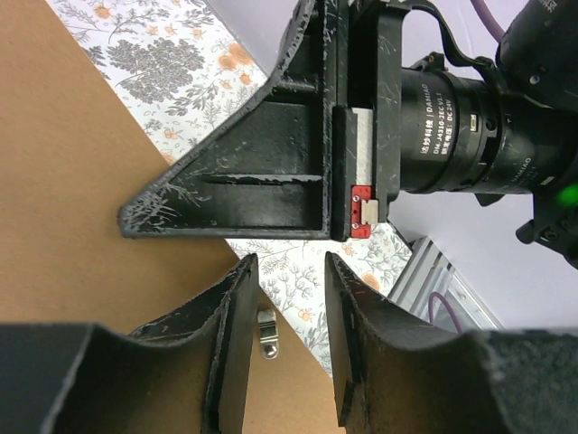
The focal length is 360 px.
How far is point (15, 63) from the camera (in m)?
0.129
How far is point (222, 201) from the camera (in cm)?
14.0
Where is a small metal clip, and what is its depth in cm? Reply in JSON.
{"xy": [265, 316], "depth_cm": 15.2}
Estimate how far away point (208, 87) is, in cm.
54.6
